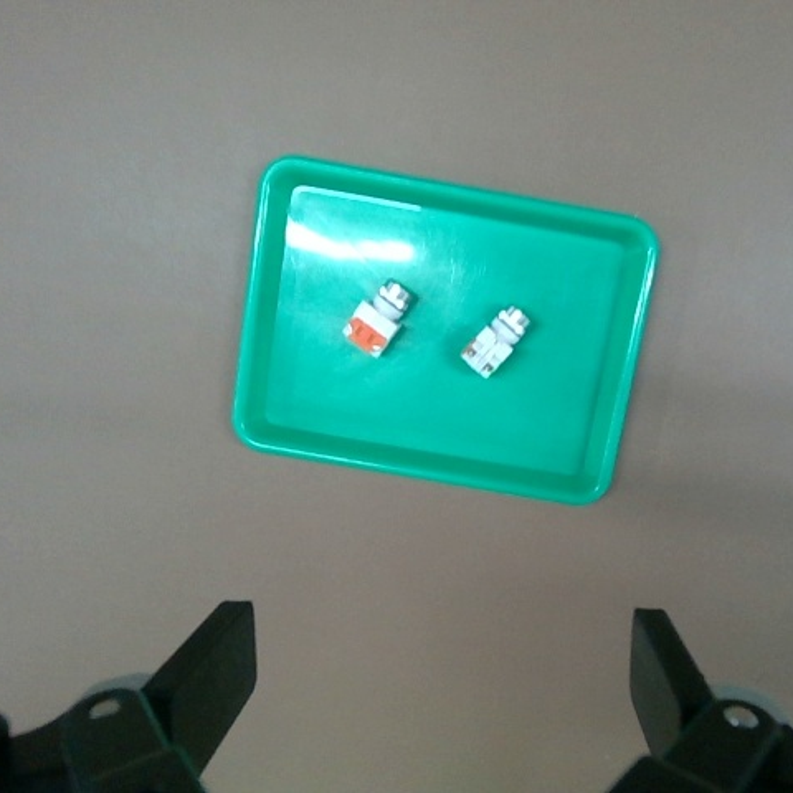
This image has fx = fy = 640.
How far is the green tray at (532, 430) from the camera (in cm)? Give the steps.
Actual size ~ 33.7 cm
Edges: (246, 297), (633, 367)
Apparent size = sqrt((633 - 246)**2 + (367 - 297)**2) = 393 px
Distance from the camera = focal length * actual size / apparent size = 640 * 33.7 / 393 = 54.9 cm
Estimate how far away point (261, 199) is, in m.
0.530
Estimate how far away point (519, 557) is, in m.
0.605
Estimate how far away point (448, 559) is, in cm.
60.5
